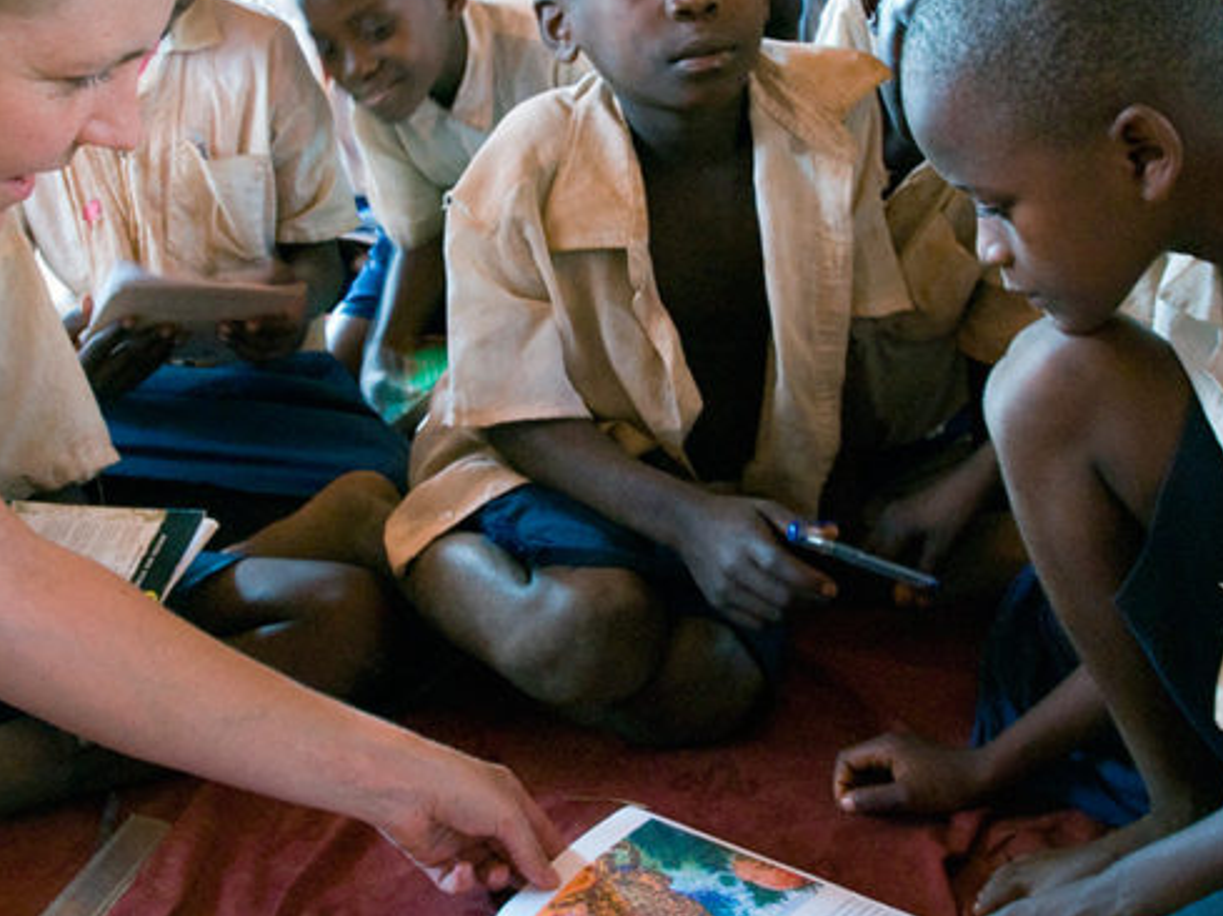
### Can you estimate how wide the black pen in child's hand @ x=854, y=556 actually is? No need to be exact.
1 centimetre

### Tell me: the black pen in child's hand @ x=854, y=556 or the seated child @ x=646, y=316, which is nearer the camera?
The black pen in child's hand

### Estimate, in the real 3D scene, the distance from the seated child @ x=646, y=316 to the black pen in child's hand @ x=854, y=556. No need to be exact.
26 centimetres

